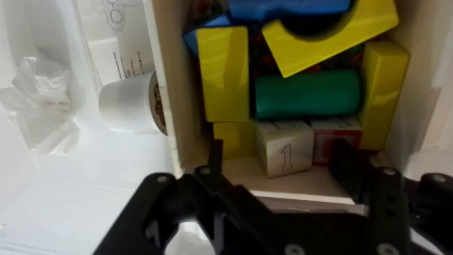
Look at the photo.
1. In this image, is the yellow block at (224, 71) narrower than 7 centimetres? True or false?
true
2. What's the depth to the yellow arch at (318, 53)?
13.9 centimetres
3. longest dimension the yellow block at (224, 71)
5.8 centimetres
4. How long is the green cylinder at (308, 93) at its longest point?
6.1 centimetres
5. I'm curious how wide the green cylinder at (308, 93) is.
2.6 centimetres
